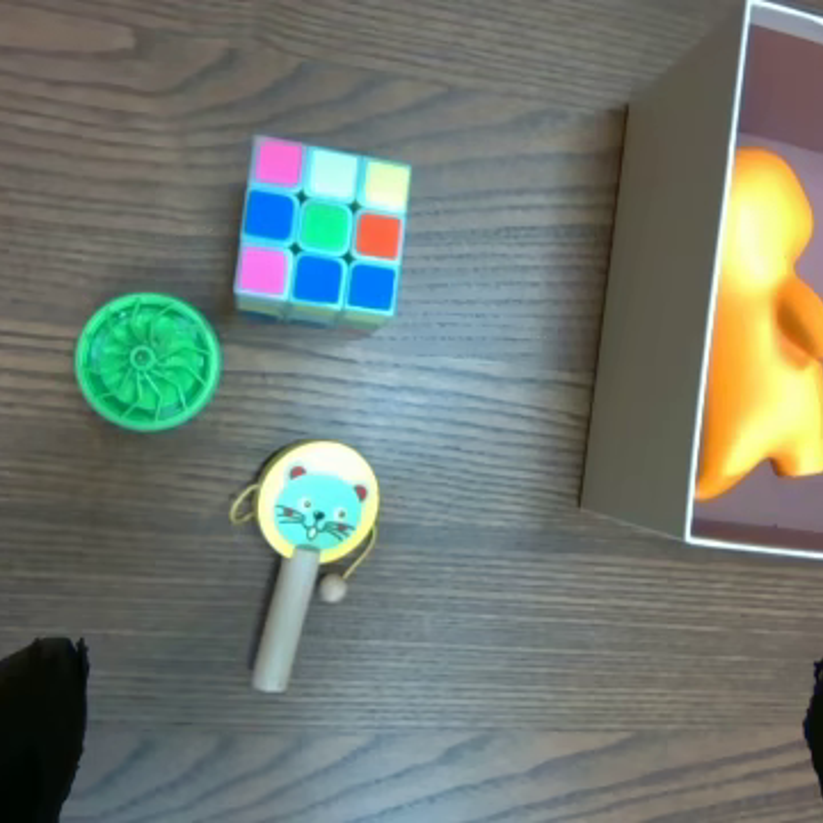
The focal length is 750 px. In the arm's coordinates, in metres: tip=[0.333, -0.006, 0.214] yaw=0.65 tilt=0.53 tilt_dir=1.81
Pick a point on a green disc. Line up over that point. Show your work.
Green disc: at (145, 341)
Spot straight below the gripper: (328, 508)
Offset right in the picture ≈ -0.069 m
Offset up in the picture ≈ 0.063 m
Picture right, in the arm's axes = (cos(yaw), sin(yaw)) = (cos(0.65), sin(0.65)) = (0.796, 0.605)
Picture up, in the arm's axes = (-sin(yaw), cos(yaw)) = (-0.605, 0.796)
Move = offset right × picture right + offset up × picture up = -0.069 × (0.796, 0.605) + 0.063 × (-0.605, 0.796) = (-0.093, 0.008) m
Target = tip + move = (0.333, -0.006) + (-0.093, 0.008) = (0.240, 0.002) m
Length of the move = √((-0.093)² + 0.008²) = 0.093 m
Lined up before the move (within 0.02 m)? 0.093 ≥ 0.02, so no
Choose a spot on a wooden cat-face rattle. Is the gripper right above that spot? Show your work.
Wooden cat-face rattle: at (318, 501)
Spot straight below the gripper: (328, 508)
Offset right in the picture ≈ -0.004 m
Offset up in the picture ≈ 0.003 m
Picture right, in the arm's axes = (cos(yaw), sin(yaw)) = (cos(0.65), sin(0.65)) = (0.796, 0.605)
Picture up, in the arm's axes = (-sin(yaw), cos(yaw)) = (-0.605, 0.796)
Move = offset right × picture right + offset up × picture up = -0.004 × (0.796, 0.605) + 0.003 × (-0.605, 0.796) = (-0.005, 0.000) m
Target = tip + move = (0.333, -0.006) + (-0.005, 0.000) = (0.328, -0.006) m
Length of the move = √((-0.005)² + 0.000²) = 0.005 m
Lined up (within 0.02 m)? 0.005 < 0.02, so yes
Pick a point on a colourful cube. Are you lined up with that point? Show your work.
Colourful cube: at (323, 227)
Spot straight below the gripper: (328, 508)
Offset right in the picture ≈ -0.006 m
Offset up in the picture ≈ 0.101 m
Picture right, in the arm's axes = (cos(yaw), sin(yaw)) = (cos(0.65), sin(0.65)) = (0.796, 0.605)
Picture up, in the arm's axes = (-sin(yaw), cos(yaw)) = (-0.605, 0.796)
Move = offset right × picture right + offset up × picture up = -0.006 × (0.796, 0.605) + 0.101 × (-0.605, 0.796) = (-0.066, 0.077) m
Target = tip + move = (0.333, -0.006) + (-0.066, 0.077) = (0.267, 0.071) m
Length of the move = √((-0.066)² + 0.077²) = 0.101 m
Lined up (within 0.02 m)? 0.101 ≥ 0.02, so no
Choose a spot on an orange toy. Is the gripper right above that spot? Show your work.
Orange toy: at (764, 403)
Spot straight below the gripper: (328, 508)
Offset right in the picture ≈ 0.165 m
Offset up in the picture ≈ 0.044 m
Picture right, in the arm's axes = (cos(yaw), sin(yaw)) = (cos(0.65), sin(0.65)) = (0.796, 0.605)
Picture up, in the arm's axes = (-sin(yaw), cos(yaw)) = (-0.605, 0.796)
Move = offset right × picture right + offset up × picture up = 0.165 × (0.796, 0.605) + 0.044 × (-0.605, 0.796) = (0.105, 0.135) m
Target = tip + move = (0.333, -0.006) + (0.105, 0.135) = (0.438, 0.129) m
Length of the move = √(0.105² + 0.135²) = 0.171 m
Lined up (within 0.02 m)? 0.171 ≥ 0.02, so no
